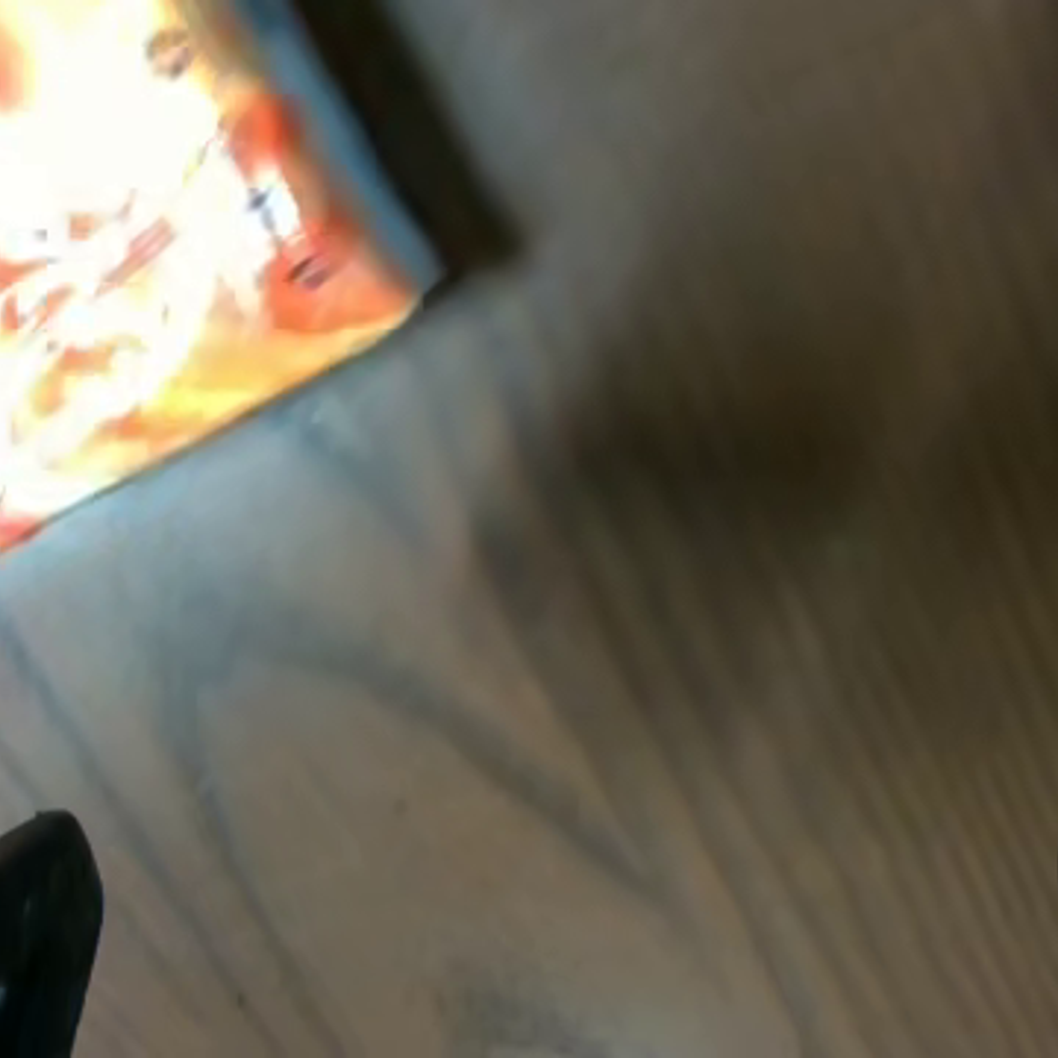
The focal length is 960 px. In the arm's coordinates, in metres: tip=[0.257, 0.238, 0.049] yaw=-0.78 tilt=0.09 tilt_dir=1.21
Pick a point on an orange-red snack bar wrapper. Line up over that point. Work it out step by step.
Orange-red snack bar wrapper: pixel (45, 260)
Spot straight below the gripper: (571, 610)
Offset right in the image: about -0.061 m
Offset up in the image: about 0.056 m
Image right, in the arm's axes = (cos(yaw), sin(yaw)) = (cos(-0.78), sin(-0.78)) = (0.711, -0.703)
Image up, in the arm's axes = (-sin(yaw), cos(yaw)) = (0.703, 0.711)
Move = offset right * image right + offset up * image up = -0.061 * (0.711, -0.703) + 0.056 * (0.703, 0.711) = (-0.004, 0.083) m
Target = tip + move = (0.257, 0.238) + (-0.004, 0.083) = (0.253, 0.321) m
Distance to move = sqrt((-0.004)^2 + 0.083^2) = 0.083 m
Lined up before the move (within 0.02 m)? 0.083 >= 0.02, so no
